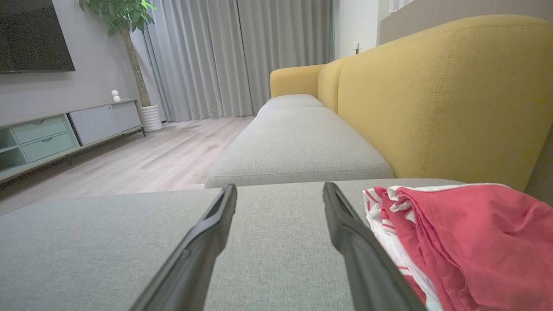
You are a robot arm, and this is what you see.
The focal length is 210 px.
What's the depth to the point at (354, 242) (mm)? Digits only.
78
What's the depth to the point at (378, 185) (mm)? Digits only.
419
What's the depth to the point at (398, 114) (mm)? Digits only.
601
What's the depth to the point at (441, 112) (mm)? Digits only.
467
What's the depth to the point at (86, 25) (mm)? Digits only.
2325
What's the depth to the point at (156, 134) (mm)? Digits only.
2937
